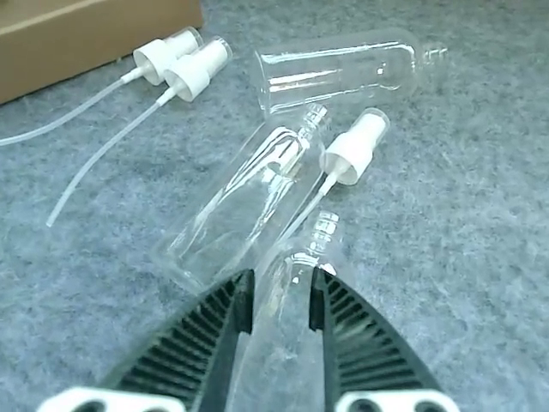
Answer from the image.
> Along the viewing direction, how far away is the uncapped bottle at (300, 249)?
18.5 centimetres
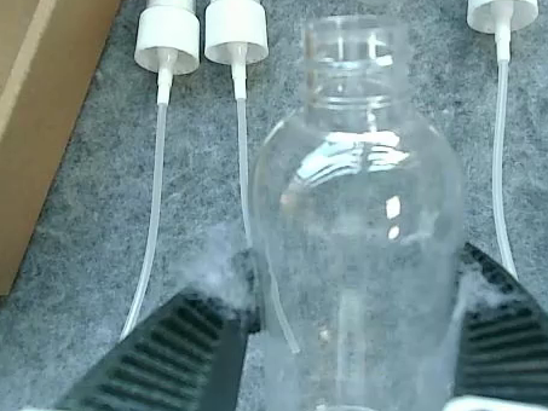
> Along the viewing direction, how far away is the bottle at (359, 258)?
10.9 centimetres
